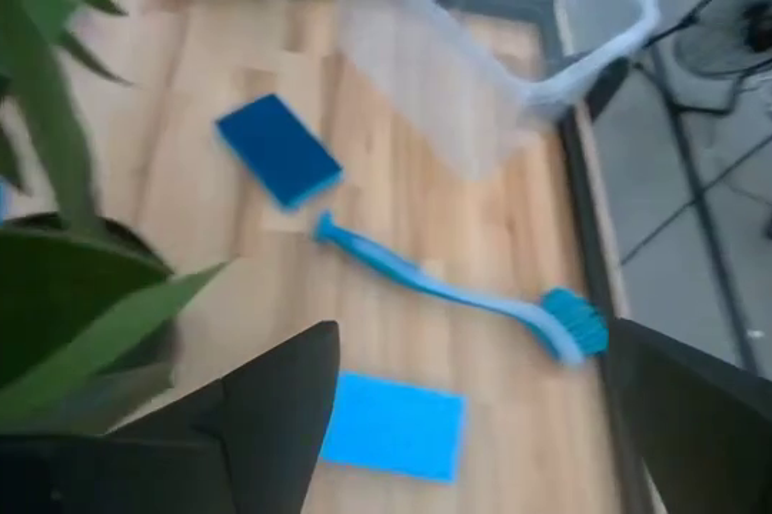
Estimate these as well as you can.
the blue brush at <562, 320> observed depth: 15 in.
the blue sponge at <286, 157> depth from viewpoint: 16 in.
